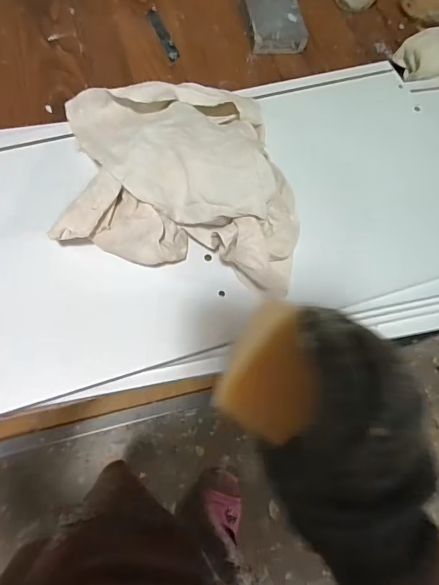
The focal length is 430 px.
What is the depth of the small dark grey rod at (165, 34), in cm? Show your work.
Edges: (149, 9), (176, 60)
Physical span ≈ 7.6 cm
Apparent span = √((176 - 149)² + (60 - 9)²) = 58 px
Depth = focal length × physical span / apparent span = 430 × 7.6 / 58 = 56.3 cm
